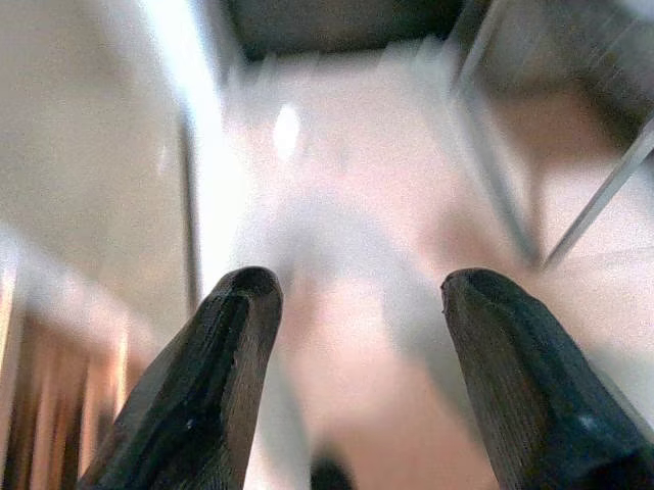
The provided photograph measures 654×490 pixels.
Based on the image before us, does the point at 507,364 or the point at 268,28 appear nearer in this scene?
the point at 507,364

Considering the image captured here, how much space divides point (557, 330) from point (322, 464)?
2.309ft

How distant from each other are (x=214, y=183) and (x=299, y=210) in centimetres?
18.8

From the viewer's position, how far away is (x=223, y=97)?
0.914 meters

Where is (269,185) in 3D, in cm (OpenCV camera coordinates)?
(-12.4, -11.9, 84.4)

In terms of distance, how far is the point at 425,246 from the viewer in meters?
0.819

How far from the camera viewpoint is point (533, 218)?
82.1 centimetres

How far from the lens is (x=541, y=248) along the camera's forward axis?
805mm

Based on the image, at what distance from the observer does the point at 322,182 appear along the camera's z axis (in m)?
0.846

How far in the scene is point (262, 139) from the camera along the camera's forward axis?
0.876 meters

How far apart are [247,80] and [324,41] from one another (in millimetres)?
190

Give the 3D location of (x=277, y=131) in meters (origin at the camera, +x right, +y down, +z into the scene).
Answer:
(-0.112, -0.238, 0.879)

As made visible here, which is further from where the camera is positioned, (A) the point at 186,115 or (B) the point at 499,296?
(A) the point at 186,115

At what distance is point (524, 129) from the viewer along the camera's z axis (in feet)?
2.854

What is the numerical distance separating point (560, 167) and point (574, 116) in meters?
0.124

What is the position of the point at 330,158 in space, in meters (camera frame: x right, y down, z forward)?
(0.000, -0.176, 0.857)

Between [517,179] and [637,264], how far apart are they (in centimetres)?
27.2

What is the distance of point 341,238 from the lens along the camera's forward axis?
823 millimetres

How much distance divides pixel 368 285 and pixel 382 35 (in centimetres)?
55.5

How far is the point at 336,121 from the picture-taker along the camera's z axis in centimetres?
88.0
